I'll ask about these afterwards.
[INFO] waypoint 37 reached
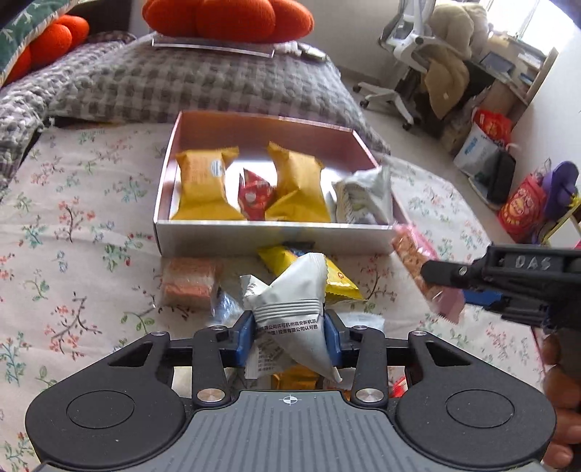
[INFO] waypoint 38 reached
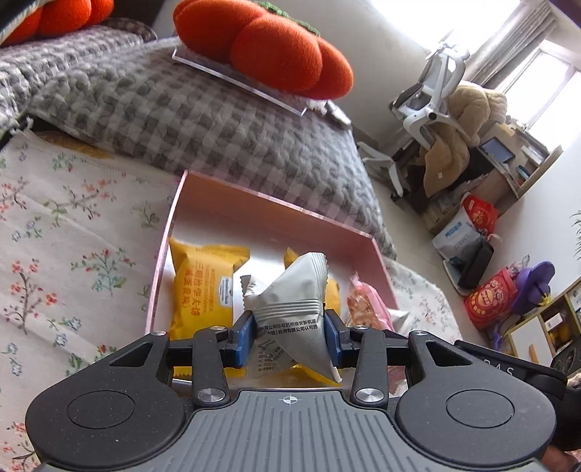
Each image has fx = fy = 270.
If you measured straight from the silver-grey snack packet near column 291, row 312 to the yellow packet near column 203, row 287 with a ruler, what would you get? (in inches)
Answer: 3.2 inches
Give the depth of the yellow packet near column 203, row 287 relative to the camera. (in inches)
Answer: 7.1 inches
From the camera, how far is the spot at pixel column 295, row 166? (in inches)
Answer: 13.1 inches
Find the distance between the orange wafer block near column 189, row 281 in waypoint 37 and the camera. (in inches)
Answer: 7.8 inches
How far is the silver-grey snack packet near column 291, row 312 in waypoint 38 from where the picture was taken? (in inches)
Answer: 5.0 inches
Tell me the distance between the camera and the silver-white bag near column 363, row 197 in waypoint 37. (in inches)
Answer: 11.0 inches
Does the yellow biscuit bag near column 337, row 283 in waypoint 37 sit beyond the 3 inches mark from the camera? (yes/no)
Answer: Yes
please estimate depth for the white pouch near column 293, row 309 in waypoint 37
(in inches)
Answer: 5.0 inches
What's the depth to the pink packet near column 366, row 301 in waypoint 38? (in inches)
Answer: 8.7 inches
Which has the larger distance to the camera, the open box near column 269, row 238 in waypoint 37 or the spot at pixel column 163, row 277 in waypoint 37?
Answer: The open box near column 269, row 238 in waypoint 37
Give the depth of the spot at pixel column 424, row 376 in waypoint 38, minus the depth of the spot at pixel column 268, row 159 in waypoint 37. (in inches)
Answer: -11.1 inches
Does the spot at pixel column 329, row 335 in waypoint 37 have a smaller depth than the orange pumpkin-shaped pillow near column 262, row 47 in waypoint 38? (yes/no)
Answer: Yes
